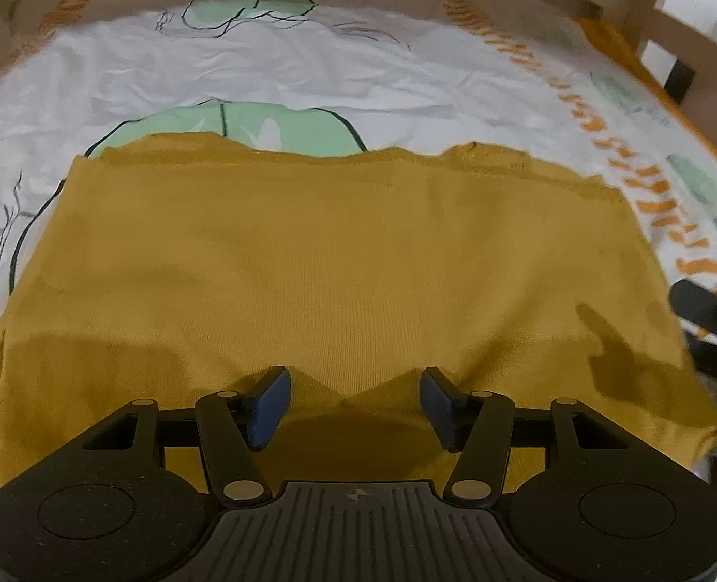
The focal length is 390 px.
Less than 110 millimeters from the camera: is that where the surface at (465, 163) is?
No
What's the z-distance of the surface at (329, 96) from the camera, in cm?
29.4 centimeters
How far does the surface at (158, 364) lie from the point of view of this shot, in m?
0.144 meters
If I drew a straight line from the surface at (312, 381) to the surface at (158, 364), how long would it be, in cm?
6.6 centimeters
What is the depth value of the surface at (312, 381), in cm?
15.0 centimeters
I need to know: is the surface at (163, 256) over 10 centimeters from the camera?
Yes
